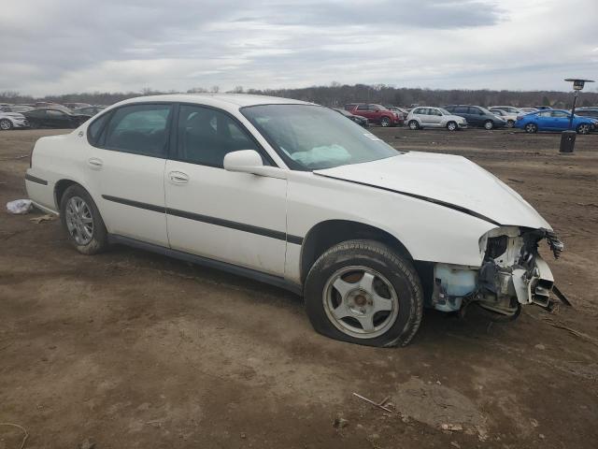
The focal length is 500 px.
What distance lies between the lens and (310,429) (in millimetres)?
2523

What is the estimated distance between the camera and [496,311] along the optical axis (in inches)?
127

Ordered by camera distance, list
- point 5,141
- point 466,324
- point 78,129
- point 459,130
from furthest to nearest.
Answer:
1. point 459,130
2. point 5,141
3. point 78,129
4. point 466,324

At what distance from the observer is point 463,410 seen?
2.69 metres

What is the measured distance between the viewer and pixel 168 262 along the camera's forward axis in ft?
16.3

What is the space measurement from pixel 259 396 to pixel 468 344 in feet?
5.01

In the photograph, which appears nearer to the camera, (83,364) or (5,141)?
(83,364)

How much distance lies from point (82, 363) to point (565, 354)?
3.11 m

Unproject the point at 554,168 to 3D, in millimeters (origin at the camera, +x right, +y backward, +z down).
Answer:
(6127, -11977, -1333)

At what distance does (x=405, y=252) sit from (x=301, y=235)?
71 cm

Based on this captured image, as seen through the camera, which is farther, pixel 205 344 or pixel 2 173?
pixel 2 173

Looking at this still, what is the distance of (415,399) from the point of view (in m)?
2.77

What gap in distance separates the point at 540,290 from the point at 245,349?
6.46 feet

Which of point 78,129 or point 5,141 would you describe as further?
point 5,141

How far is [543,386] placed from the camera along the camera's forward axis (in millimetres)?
2932

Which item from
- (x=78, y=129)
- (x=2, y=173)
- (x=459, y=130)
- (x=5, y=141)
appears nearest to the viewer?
(x=78, y=129)

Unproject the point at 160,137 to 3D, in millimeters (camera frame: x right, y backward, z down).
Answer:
(-1187, -4273, -739)

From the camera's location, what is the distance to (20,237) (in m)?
5.89

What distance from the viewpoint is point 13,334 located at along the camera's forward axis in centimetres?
349

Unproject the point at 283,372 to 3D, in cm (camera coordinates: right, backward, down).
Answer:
(-9, -304, 90)

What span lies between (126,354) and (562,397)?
2.63 m

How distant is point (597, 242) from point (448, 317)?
122 inches

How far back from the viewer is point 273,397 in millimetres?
2793
